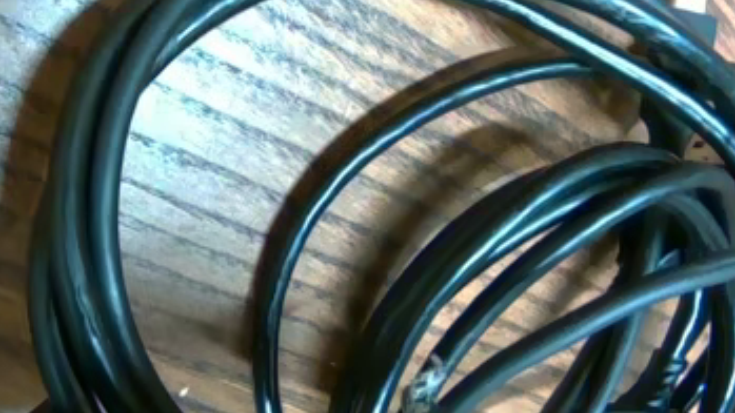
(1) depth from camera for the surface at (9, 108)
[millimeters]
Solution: 88 mm.
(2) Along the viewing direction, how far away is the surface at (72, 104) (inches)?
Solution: 3.4 in.
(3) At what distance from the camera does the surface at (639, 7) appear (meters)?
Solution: 0.129 m.
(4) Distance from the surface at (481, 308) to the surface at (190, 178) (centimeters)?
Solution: 5.5 cm.
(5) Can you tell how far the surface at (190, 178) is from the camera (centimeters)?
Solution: 10.5 cm.
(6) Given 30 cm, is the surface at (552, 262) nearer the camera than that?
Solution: Yep.
